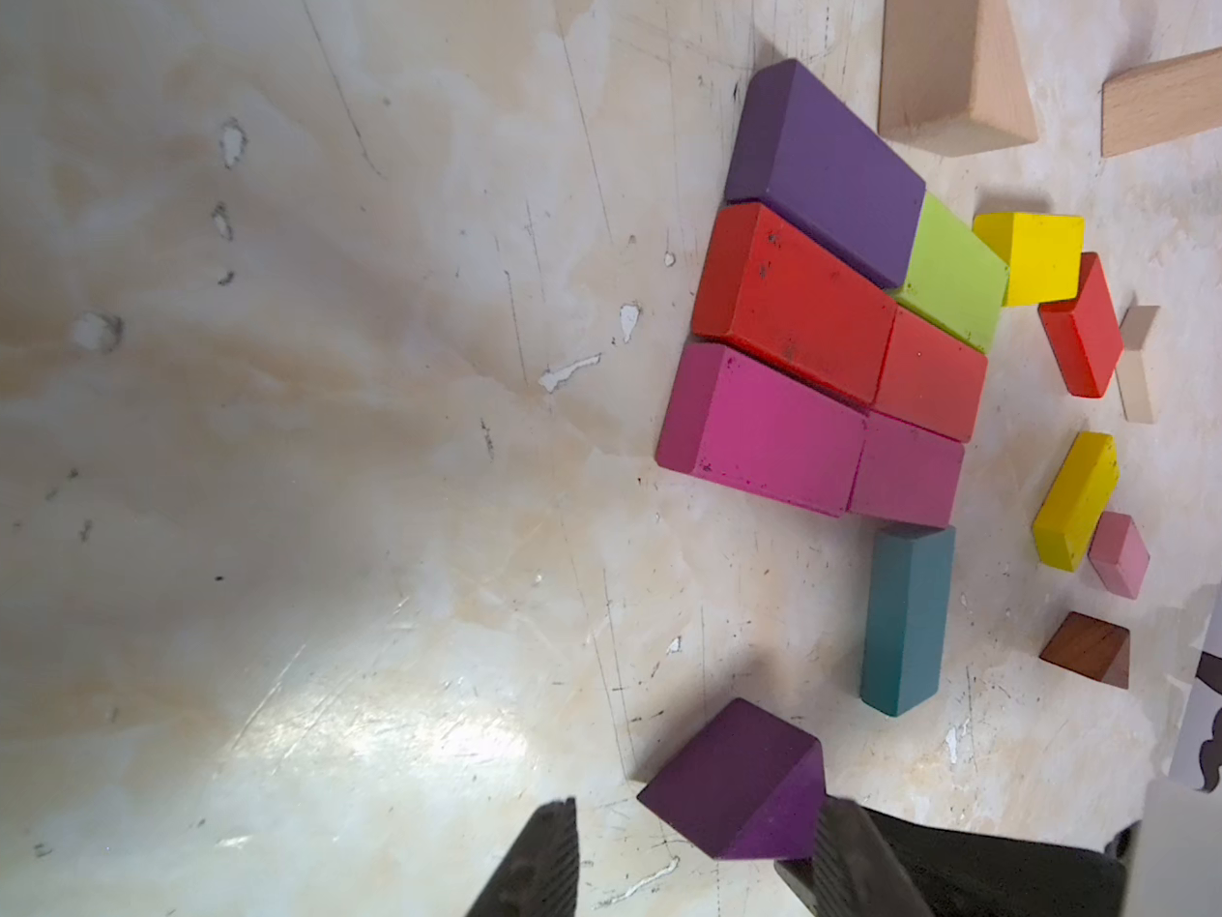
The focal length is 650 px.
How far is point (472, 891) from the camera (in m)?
0.145
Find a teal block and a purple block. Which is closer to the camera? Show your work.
Teal block: pixel (910, 577), depth ≈ 21.7 cm
Purple block: pixel (813, 162), depth ≈ 15.3 cm
Compare the depths: 15.3 < 21.7
Closer: purple block
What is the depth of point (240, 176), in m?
0.097
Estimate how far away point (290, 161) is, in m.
0.101
